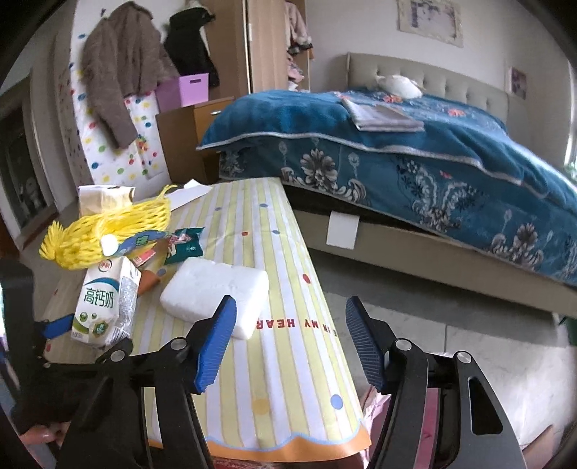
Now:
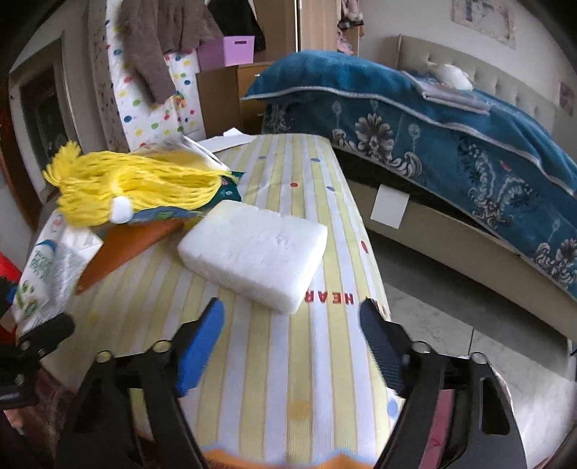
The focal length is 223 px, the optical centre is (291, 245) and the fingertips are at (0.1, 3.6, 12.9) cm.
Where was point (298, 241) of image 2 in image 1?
[245, 286]
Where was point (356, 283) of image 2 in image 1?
[297, 310]
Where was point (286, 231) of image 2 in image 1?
[236, 279]
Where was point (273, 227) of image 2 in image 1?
[226, 277]
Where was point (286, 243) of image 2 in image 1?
[236, 289]
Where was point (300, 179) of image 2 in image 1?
[250, 227]
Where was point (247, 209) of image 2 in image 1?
[206, 264]
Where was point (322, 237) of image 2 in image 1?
[263, 280]
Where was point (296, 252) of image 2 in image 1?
[244, 295]
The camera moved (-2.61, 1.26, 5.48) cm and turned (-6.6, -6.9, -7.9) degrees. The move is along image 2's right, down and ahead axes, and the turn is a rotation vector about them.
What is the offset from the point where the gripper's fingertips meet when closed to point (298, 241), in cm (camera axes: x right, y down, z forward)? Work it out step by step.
In image 1: (245, 286)
Lens distortion: too large to triangulate
Depth by eye ≈ 15.2 cm
Right of the camera = (x - centre x) × depth / focal length = (298 - 291) × 15.2 / 223 = 0.5 cm
Down from the camera = (y - centre y) × depth / focal length = (241 - 245) × 15.2 / 223 = -0.3 cm
From the fingertips = (right, down, depth) - fingertips = (0.5, -0.3, 15.2) - (0.1, 3.6, 12.9) = (0.4, -3.9, 2.3) cm
If I closed now, would that point be between the fingertips? no
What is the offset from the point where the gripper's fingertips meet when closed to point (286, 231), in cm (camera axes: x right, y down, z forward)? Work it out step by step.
In image 1: (236, 279)
Lens distortion: too large to triangulate
Depth by eye ≈ 15.8 cm
Right of the camera = (x - centre x) × depth / focal length = (286 - 291) × 15.8 / 223 = -0.4 cm
Down from the camera = (y - centre y) × depth / focal length = (231 - 245) × 15.8 / 223 = -1.0 cm
From the fingertips = (right, down, depth) - fingertips = (-0.4, -1.0, 15.8) - (0.1, 3.6, 12.9) = (-0.5, -4.6, 2.9) cm
If I closed now, would that point be between the fingertips? no
